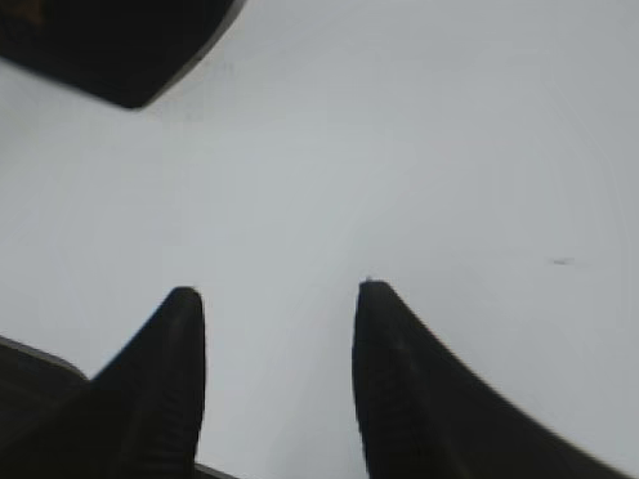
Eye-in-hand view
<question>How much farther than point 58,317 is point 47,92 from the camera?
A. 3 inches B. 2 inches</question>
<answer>A</answer>
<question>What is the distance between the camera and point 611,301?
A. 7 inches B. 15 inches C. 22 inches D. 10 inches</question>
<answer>B</answer>
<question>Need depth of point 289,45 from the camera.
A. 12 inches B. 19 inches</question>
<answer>B</answer>
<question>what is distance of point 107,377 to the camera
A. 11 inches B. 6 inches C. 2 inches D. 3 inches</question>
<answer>D</answer>
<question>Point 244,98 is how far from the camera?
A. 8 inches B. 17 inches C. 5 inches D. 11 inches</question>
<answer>B</answer>
